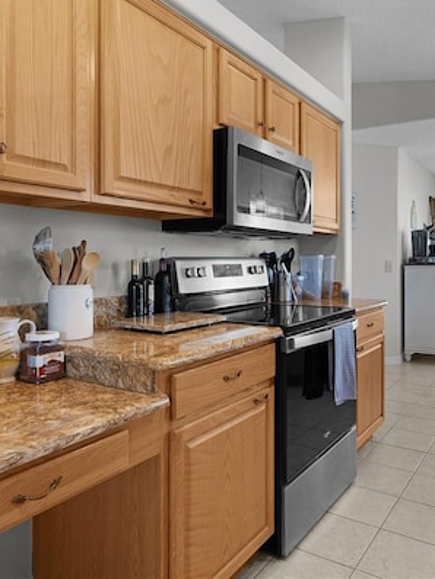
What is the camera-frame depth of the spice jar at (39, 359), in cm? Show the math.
Edges: (41, 330), (41, 382)
Actual span across the view ~ 16.0 cm
Apparent span = 382 - 330 = 52 px
Focal length ~ 480 px
Distance = focal length * actual span / apparent span = 480 * 16.0 / 52 = 147.7 cm
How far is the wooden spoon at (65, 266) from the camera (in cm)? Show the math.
Edges: (67, 247), (65, 284)
Actual span across the view ~ 12.9 cm
Apparent span = sqrt((67 - 65)**2 + (284 - 247)**2) = 37 px
Distance = focal length * actual span / apparent span = 480 * 12.9 / 37 = 167.4 cm
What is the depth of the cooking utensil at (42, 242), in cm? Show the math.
Edges: (49, 226), (33, 254)
Actual span across the view ~ 10.9 cm
Apparent span = sqrt((49 - 33)**2 + (254 - 226)**2) = 32 px
Distance = focal length * actual span / apparent span = 480 * 10.9 / 32 = 163.5 cm
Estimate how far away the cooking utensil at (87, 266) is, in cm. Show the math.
Edges: (94, 251), (81, 284)
Actual span across the view ~ 12.9 cm
Apparent span = sqrt((94 - 81)**2 + (284 - 251)**2) = 35 px
Distance = focal length * actual span / apparent span = 480 * 12.9 / 35 = 176.9 cm
